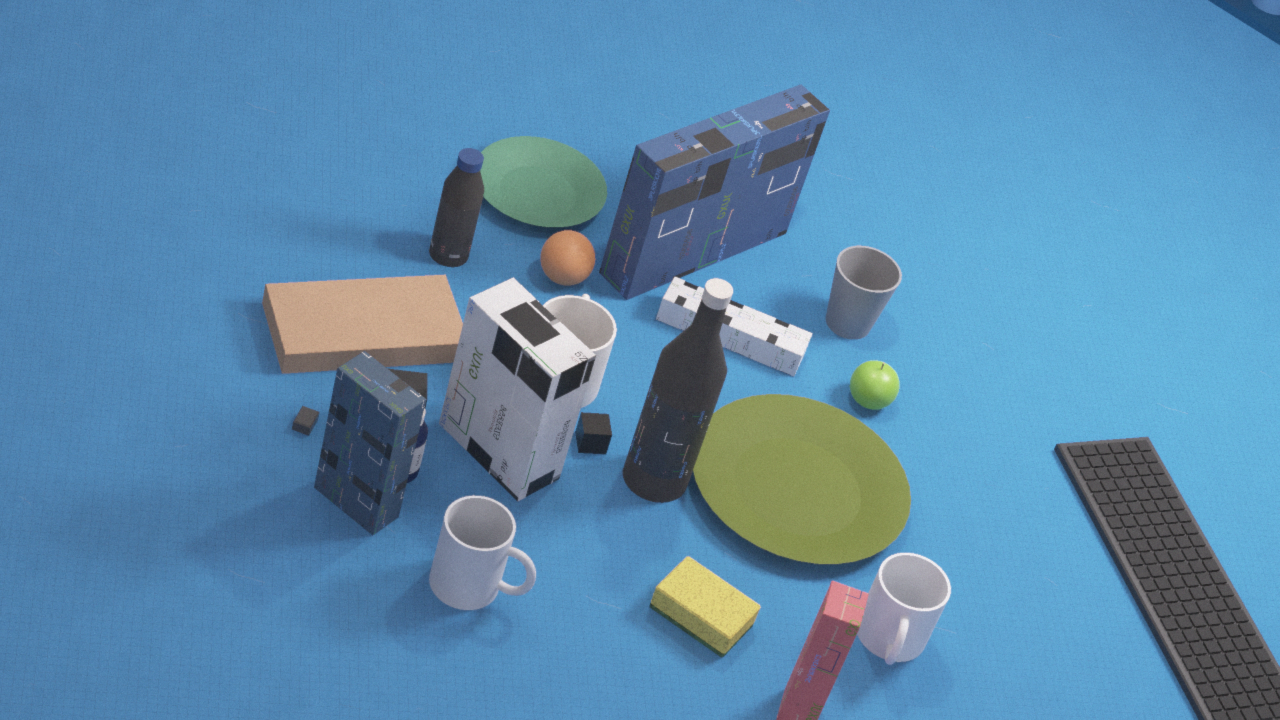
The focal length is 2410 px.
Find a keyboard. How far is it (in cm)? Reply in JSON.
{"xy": [1175, 579], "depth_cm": 280.1}
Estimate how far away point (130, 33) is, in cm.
310.1
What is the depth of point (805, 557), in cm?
269.1
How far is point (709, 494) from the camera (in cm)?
272.8
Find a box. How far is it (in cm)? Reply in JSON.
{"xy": [712, 190], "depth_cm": 291.1}
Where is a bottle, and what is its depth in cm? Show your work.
Position in the image: (680, 403)
Edges: (652, 378), (717, 400)
Apparent size = √((717 - 652)² + (400 - 378)²) = 69 px
Actual size ≈ 7.5 cm
Distance = focal length × actual size / apparent size = 2410 × 7.5 / 69 = 262.0 cm
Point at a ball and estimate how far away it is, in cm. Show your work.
Position in the image: (567, 258)
Edges: (549, 277), (586, 239)
Apparent size = √((586 - 549)² + (277 - 239)²) = 53 px
Actual size ≈ 6.4 cm
Distance = focal length × actual size / apparent size = 2410 × 6.4 / 53 = 291.0 cm
